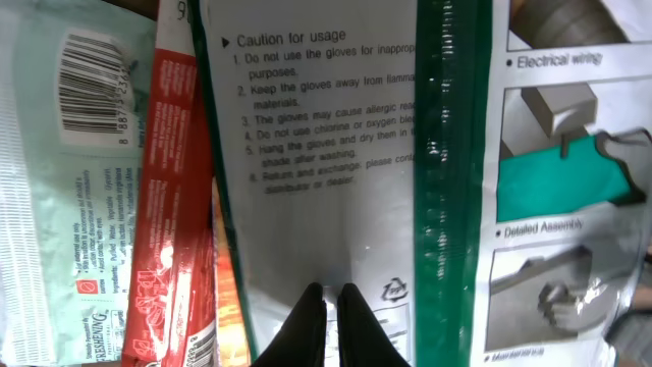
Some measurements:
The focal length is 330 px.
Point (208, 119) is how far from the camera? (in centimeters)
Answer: about 8.4 centimeters
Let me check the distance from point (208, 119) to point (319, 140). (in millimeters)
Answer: about 29 millimeters
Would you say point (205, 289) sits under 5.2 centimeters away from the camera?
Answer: no
